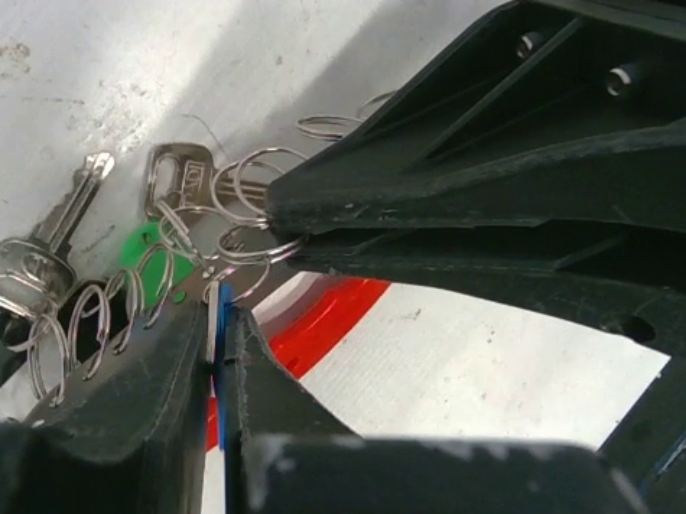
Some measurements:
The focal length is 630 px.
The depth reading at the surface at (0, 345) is 17 centimeters.
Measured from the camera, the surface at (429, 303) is 26 centimeters away.
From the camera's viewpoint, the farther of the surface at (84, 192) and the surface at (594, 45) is the surface at (84, 192).
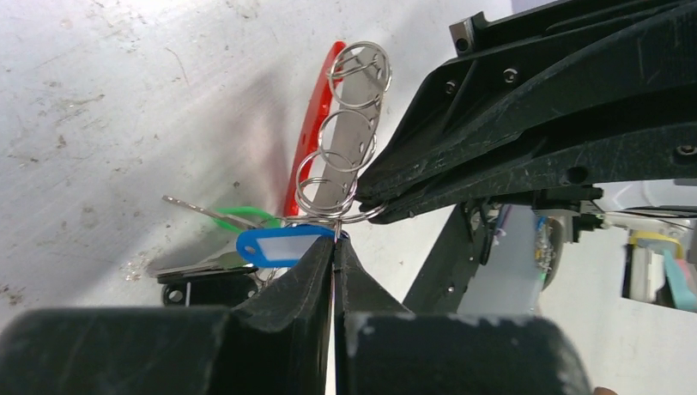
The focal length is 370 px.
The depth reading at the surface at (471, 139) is 13 centimeters.
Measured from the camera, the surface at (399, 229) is 37 centimeters away.
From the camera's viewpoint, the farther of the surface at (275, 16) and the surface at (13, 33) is the surface at (275, 16).
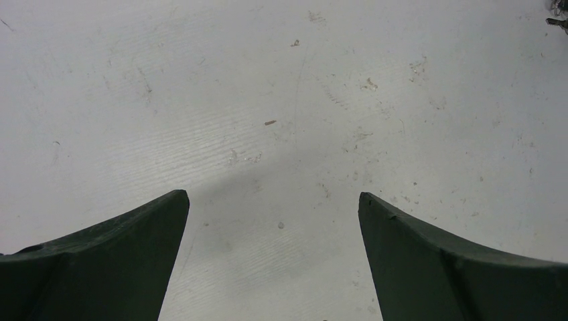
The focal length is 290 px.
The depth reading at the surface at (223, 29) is 30 centimeters.
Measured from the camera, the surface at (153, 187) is 28 centimeters away.
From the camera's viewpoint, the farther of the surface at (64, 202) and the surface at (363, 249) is the surface at (363, 249).
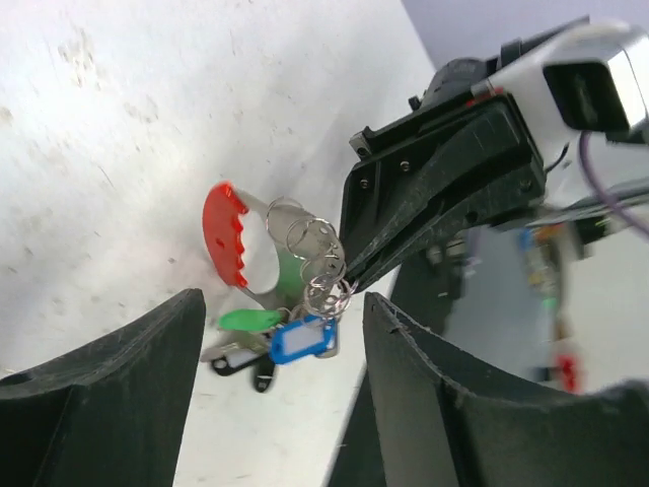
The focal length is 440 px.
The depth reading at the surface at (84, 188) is 25 centimeters.
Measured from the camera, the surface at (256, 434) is 31 centimeters away.
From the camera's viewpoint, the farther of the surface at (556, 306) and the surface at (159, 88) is the surface at (556, 306).
